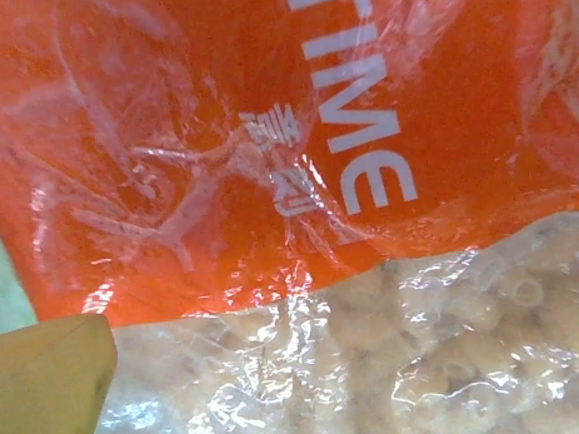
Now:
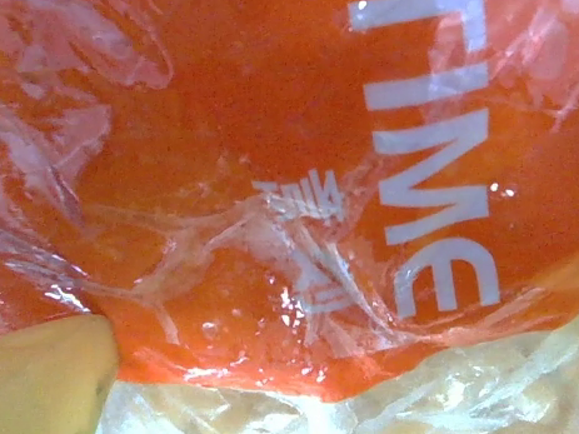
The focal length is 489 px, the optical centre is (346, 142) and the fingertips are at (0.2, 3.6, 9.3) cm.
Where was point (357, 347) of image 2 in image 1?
[322, 242]
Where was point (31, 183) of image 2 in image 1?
[100, 138]
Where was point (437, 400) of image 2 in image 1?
[401, 308]
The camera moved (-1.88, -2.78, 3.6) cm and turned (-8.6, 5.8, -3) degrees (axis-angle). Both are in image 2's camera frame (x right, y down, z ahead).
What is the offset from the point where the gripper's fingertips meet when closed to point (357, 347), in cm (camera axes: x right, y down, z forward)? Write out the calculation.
Same point in image 1: (322, 242)
Lens distortion: small
Without the rotation = (322, 242) rotated by (8.6, -5.8, 3) degrees = (270, 165)
Parallax in y = 165 - 347 = -182 px
Pixels from centre = 165 - 142 = 23 px
Depth = (focal length · move down - pixels from centre · move ahead) / parallax = (489 · (-2.78) - 23 · 3.6) / (-182) = (-1359.42 - 82.8) / (-182) = -1442.22 / (-182) = 7.9 cm
Right of the camera = (x - centre x) · depth / focal length = (357 - 346) · 7.9 / 489 = 0.2 cm
Down from the camera = (y - centre y) · depth / focal length = (347 - 142) · 7.9 / 489 = 3.3 cm
Offset = (right, down, depth) - fingertips = (0.2, 3.3, 7.9) - (0.2, 3.6, 9.3) = (0.0, -0.3, -1.4) cm
Would the fingertips close on that exact spot? yes
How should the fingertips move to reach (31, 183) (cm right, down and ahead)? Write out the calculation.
Same point in image 1: (100, 138)
Lens distortion: small
Without the rotation = (100, 138) rotated by (8.6, -5.8, 3) degrees = (33, 46)
Parallax in y = 46 - 183 = -137 px
Pixels from centre = 46 - 142 = -96 px
Depth = (focal length · move down - pixels from centre · move ahead) / parallax = (489 · (-2.78) - (-96) · 3.6) / (-137) = (-1359.42 - (-345.6)) / (-137) = -1013.82 / (-137) = 7.4 cm
Right of the camera = (x - centre x) · depth / focal length = (31 - 346) · 7.4 / 489 = -4.8 cm
Down from the camera = (y - centre y) · depth / focal length = (183 - 142) · 7.4 / 489 = 0.6 cm
Offset = (right, down, depth) - fingertips = (-4.8, 0.6, 7.4) - (0.2, 3.6, 9.3) = (-5.0, -3.0, -1.9) cm
Would the fingertips close on that exact spot? no
